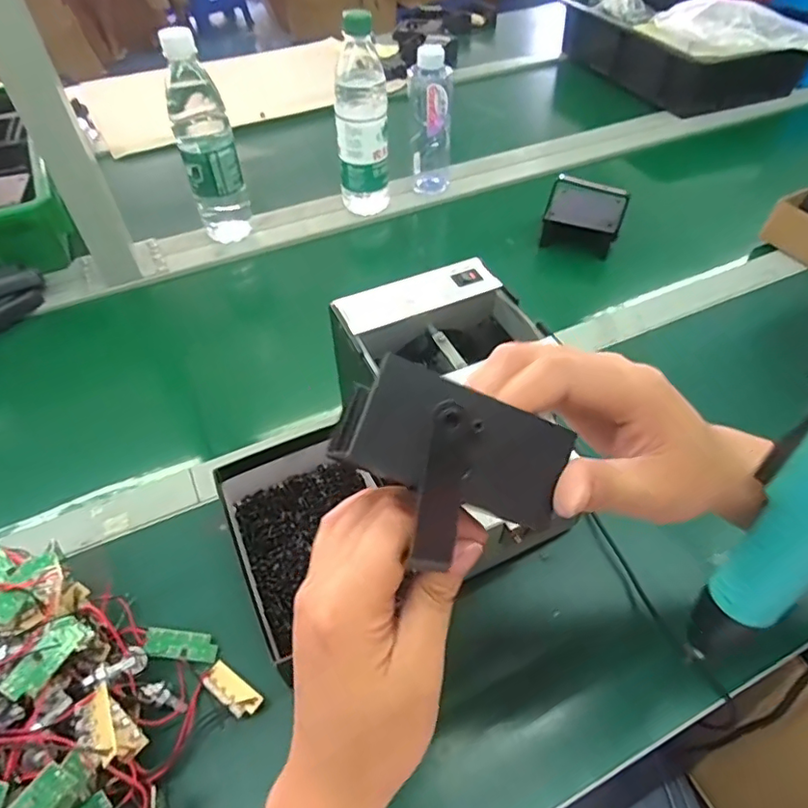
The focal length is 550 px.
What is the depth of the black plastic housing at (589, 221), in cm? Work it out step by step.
Endpoints: (544, 210), (620, 229)
Real size ≈ 9.8 cm
Size in pixels = √((620 - 544)² + (229 - 210)²) = 78 px
Depth = focal length · real size / size in pixels = 550 · 9.8 / 78 = 69.1 cm
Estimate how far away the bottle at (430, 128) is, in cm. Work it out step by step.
Endpoints: (430, 43), (430, 194)
Real size ≈ 20.2 cm
Size in pixels = 194 - 43 = 151 px
Depth = focal length · real size / size in pixels = 550 · 20.2 / 151 = 73.6 cm
